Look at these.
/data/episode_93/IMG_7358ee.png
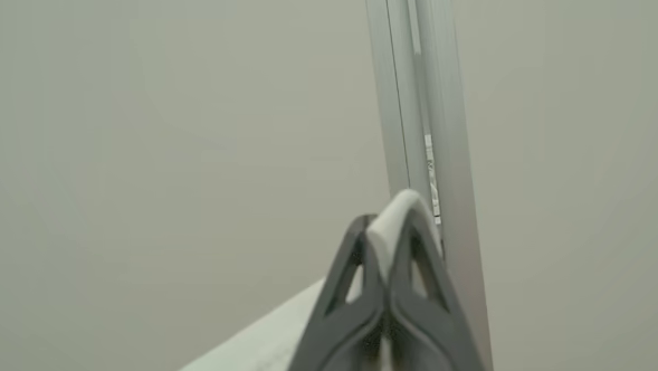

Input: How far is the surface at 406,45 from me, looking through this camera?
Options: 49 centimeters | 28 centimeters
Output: 49 centimeters
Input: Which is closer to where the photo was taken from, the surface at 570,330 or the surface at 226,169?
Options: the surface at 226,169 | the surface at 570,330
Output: the surface at 570,330
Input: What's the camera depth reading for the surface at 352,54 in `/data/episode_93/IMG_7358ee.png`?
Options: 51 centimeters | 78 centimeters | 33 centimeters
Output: 51 centimeters
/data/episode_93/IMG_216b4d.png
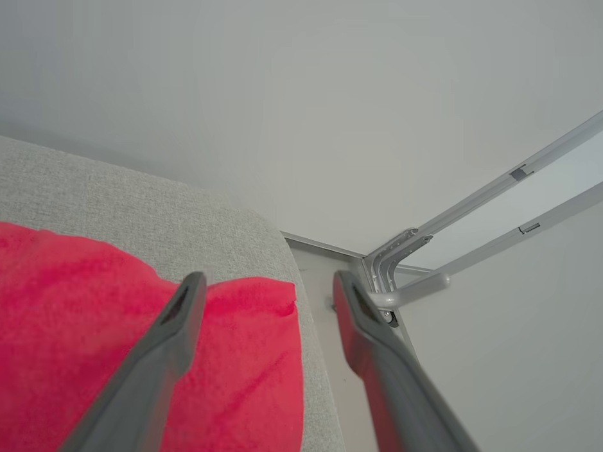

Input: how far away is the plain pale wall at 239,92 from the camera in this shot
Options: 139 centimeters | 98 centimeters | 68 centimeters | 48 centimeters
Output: 48 centimeters
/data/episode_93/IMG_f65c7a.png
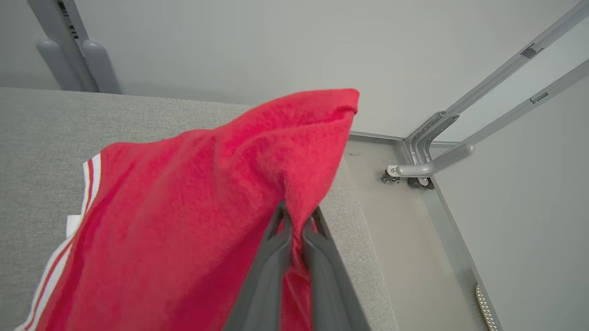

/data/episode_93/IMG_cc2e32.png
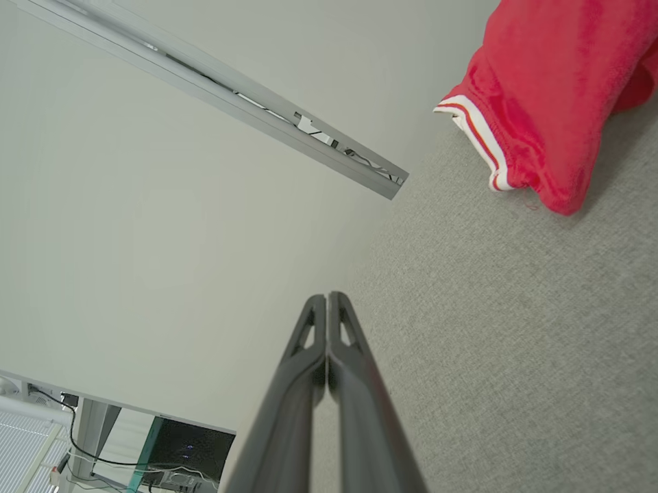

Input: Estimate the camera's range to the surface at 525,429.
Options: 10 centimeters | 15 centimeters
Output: 15 centimeters
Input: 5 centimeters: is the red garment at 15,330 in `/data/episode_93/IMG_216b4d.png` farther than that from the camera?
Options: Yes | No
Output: Yes
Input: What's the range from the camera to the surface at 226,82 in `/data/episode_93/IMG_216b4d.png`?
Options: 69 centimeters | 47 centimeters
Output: 47 centimeters
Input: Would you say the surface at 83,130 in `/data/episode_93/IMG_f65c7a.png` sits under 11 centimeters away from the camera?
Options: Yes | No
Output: No
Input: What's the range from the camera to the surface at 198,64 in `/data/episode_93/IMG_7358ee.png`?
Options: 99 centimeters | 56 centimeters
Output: 56 centimeters
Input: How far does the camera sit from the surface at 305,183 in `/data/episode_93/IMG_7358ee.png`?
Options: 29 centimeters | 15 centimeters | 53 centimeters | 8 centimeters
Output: 53 centimeters
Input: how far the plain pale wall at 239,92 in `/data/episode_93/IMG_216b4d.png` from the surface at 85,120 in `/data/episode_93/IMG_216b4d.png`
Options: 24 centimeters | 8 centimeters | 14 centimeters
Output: 24 centimeters
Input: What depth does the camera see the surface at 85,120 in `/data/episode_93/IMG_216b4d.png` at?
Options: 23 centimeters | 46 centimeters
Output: 46 centimeters
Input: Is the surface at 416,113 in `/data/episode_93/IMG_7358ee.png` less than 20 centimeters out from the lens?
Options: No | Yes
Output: No
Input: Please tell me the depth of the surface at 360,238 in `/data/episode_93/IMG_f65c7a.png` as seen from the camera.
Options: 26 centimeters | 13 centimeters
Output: 26 centimeters
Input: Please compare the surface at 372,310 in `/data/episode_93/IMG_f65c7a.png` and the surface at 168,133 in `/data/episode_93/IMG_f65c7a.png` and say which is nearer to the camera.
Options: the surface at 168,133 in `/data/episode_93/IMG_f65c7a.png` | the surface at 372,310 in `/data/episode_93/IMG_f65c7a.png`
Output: the surface at 372,310 in `/data/episode_93/IMG_f65c7a.png`
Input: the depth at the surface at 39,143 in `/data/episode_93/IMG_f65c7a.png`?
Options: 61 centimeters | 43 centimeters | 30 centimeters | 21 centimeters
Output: 21 centimeters
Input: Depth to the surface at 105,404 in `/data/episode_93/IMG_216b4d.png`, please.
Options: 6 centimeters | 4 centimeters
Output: 6 centimeters
